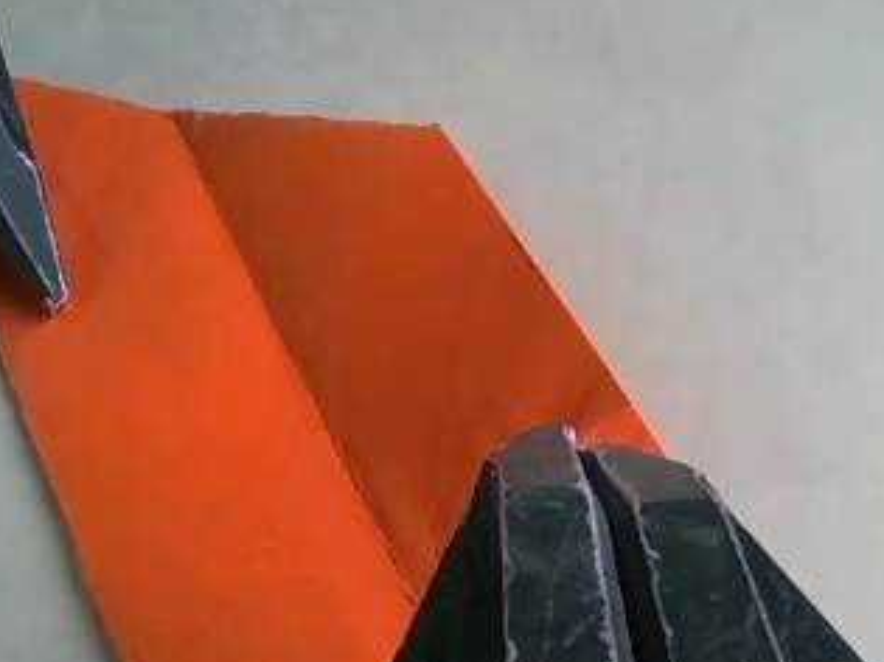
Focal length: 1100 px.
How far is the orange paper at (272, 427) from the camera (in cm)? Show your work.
Physical size ~ 7.6 cm
Endpoints: (63, 509), (565, 314)
Size in pixels = sqrt((565 - 63)**2 + (509 - 314)**2) = 539 px
Distance from the camera = focal length * physical size / size in pixels = 1100 * 7.6 / 539 = 15.5 cm
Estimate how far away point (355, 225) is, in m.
0.17
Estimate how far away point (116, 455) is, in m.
0.15
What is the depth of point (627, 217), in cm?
17.8
